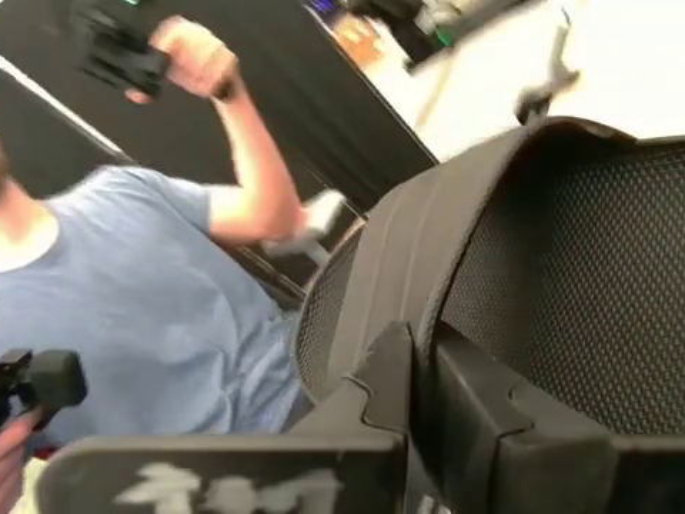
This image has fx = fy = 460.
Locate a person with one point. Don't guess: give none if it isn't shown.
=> <157, 299>
